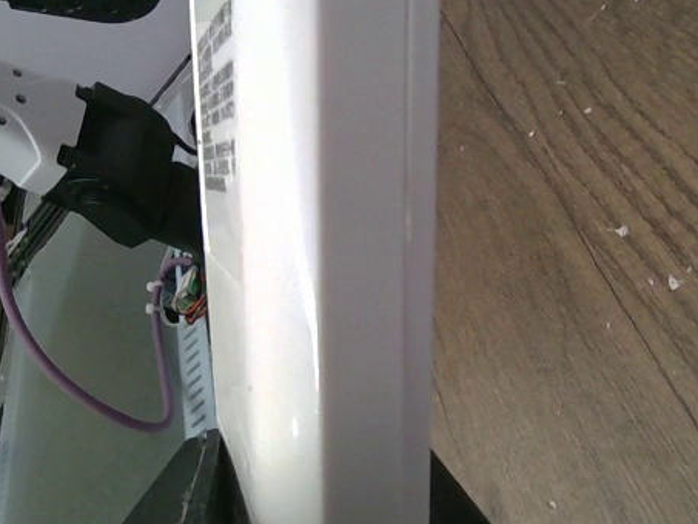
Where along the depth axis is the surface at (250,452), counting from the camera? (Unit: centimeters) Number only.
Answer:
6.0
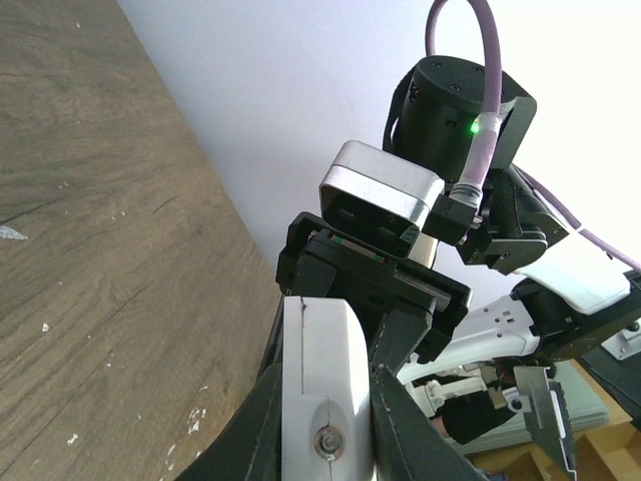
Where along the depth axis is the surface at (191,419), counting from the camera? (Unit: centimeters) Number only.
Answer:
37.0
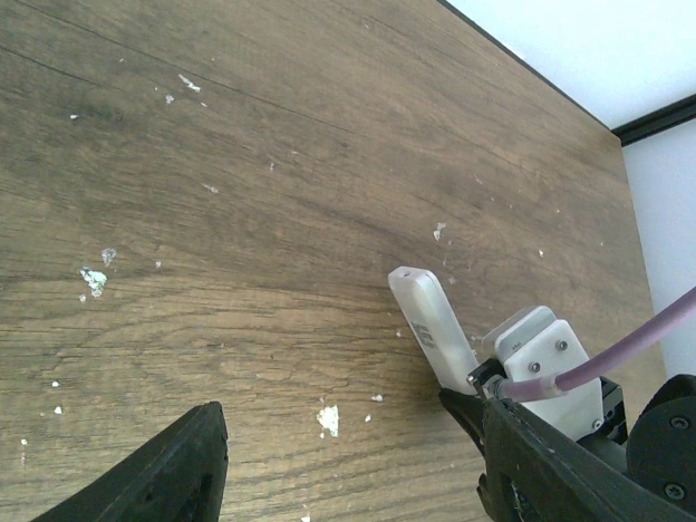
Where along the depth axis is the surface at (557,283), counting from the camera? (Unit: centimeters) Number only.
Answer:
50.8
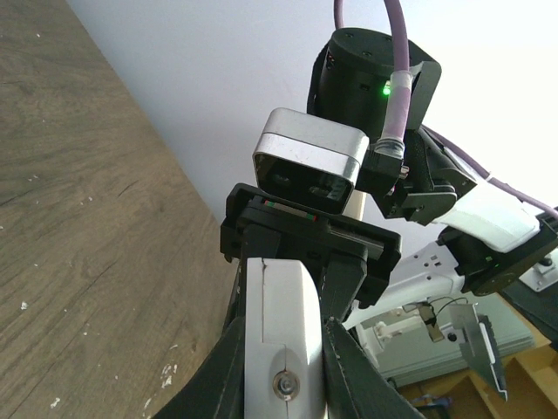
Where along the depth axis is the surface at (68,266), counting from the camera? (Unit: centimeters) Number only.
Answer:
32.1
